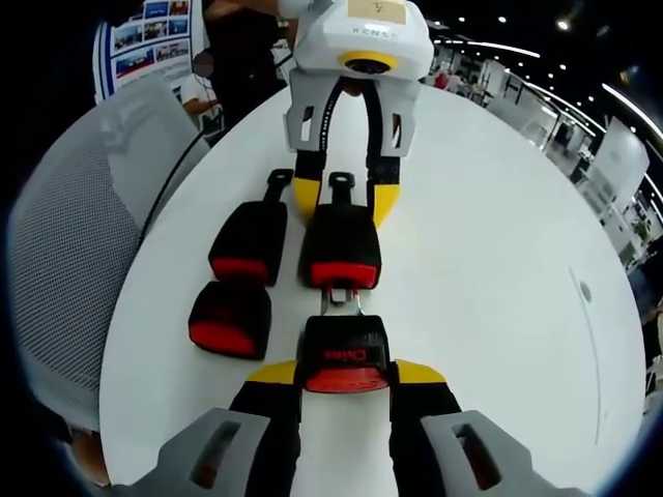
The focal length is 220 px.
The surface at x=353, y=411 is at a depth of 11 cm.
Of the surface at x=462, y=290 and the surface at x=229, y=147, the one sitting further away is the surface at x=229, y=147.
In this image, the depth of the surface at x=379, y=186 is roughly 17 cm.
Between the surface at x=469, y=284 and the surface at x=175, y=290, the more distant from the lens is the surface at x=469, y=284.
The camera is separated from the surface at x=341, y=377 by 10 cm.
